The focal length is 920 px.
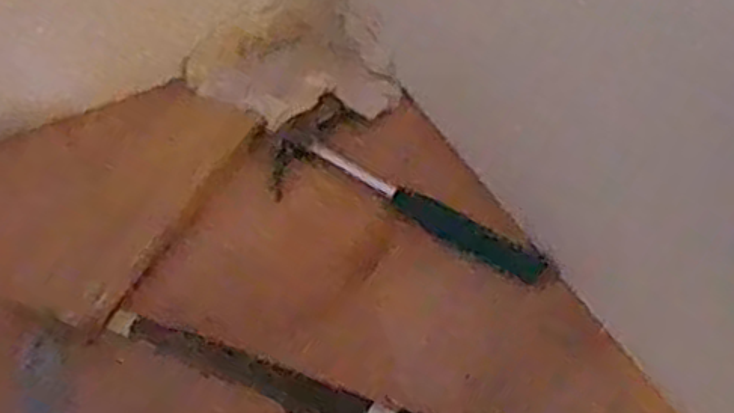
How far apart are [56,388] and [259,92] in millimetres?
301

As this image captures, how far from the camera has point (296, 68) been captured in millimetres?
833

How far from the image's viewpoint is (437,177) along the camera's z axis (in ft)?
2.42

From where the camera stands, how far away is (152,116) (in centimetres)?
82.9

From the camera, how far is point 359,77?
81.9 centimetres

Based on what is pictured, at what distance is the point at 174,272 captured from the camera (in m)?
0.70

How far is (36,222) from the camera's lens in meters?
0.74

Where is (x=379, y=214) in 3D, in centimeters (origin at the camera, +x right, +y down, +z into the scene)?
(1.0, 0.7, 71.8)

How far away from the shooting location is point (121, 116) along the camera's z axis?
0.84 metres

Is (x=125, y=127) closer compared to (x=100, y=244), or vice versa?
(x=100, y=244)

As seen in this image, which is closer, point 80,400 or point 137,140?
point 80,400

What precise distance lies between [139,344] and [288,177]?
17.6 centimetres

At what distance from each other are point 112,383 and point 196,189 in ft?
0.58

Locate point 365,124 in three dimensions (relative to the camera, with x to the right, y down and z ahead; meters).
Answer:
(0.000, -0.068, 0.782)

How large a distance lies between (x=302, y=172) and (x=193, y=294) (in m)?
0.13

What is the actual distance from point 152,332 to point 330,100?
0.25 metres

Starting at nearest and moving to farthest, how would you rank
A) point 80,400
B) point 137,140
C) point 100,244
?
point 80,400 → point 100,244 → point 137,140

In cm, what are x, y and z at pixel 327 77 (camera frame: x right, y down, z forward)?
(-3.2, -11.0, 81.5)

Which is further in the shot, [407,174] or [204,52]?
[204,52]

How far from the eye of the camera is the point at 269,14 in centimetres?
86.3

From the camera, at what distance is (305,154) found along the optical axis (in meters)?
0.77

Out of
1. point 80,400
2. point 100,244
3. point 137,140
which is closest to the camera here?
point 80,400
